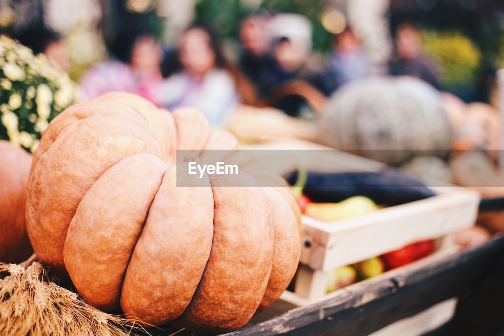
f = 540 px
Checking the dark eggplant against the wooden crate @ (364, 227), the farther from the camera turns out to be the dark eggplant.
The real-world distance between the red tomato @ (399, 257) and the wooden crate @ (364, 227) is approximately 0.187m.
Going straight from the yellow fruit in crate @ (341, 208) to the large orange pumpkin @ (157, 218) covers 0.454m.
Of the yellow fruit in crate @ (341, 208) and the large orange pumpkin @ (157, 218), the more remote from the camera is the yellow fruit in crate.
Measured from the camera, the red tomato @ (399, 257) is 1.032m away.
The range offset of the spot at (275, 156) beyond the spot at (75, 150) is 0.499m.
The spot at (275, 156) and the dark eggplant @ (364, 186) sit about 0.204m from each other.
Straight-line distance, the spot at (75, 150) to the spot at (1, 186): 0.173m.
